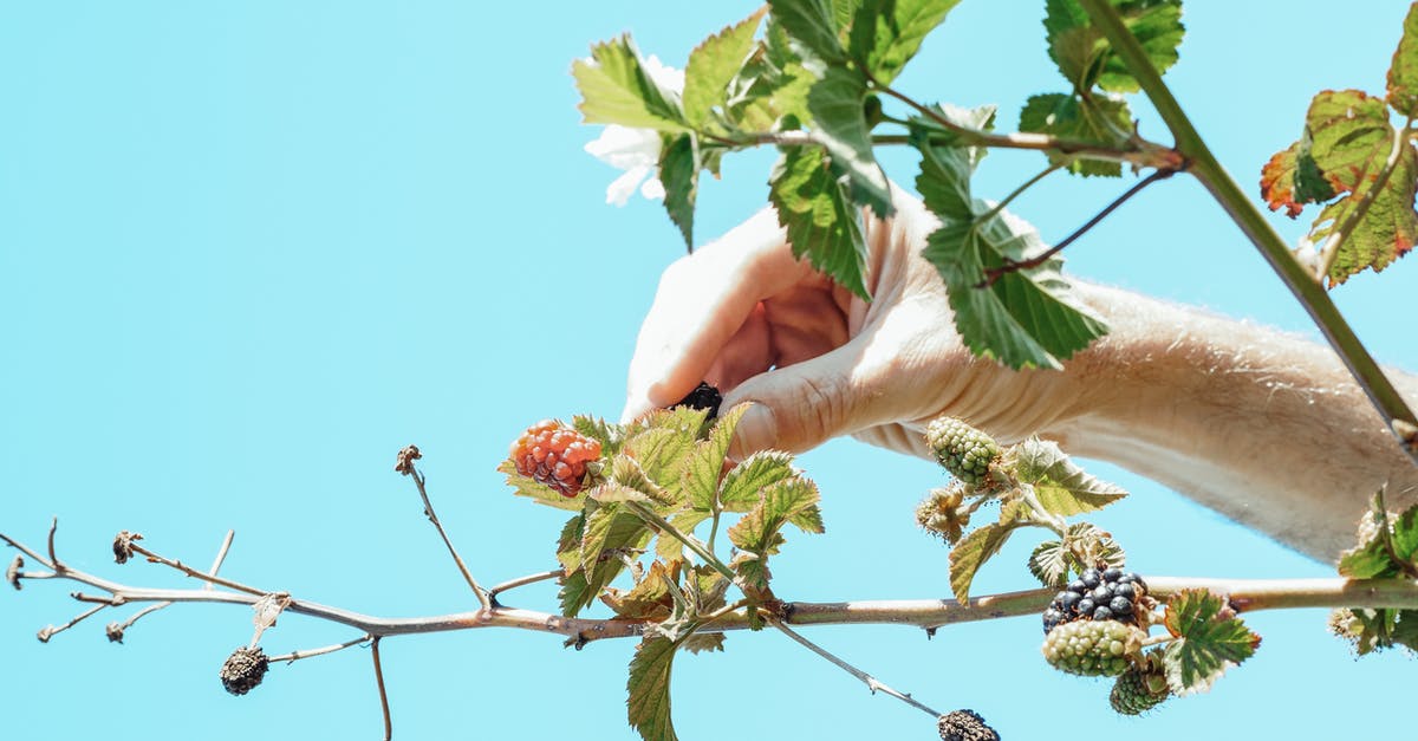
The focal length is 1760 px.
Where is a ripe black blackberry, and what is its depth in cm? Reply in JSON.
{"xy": [1098, 598], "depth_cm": 45.2}
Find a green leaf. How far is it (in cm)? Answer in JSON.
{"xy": [992, 242], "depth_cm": 41.3}
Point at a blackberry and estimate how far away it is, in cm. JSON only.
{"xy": [1092, 648], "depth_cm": 44.1}
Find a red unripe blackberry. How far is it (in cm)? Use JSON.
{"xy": [554, 456], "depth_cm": 50.8}
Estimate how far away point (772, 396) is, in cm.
72.4
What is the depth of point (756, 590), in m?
0.512
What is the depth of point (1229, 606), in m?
0.437
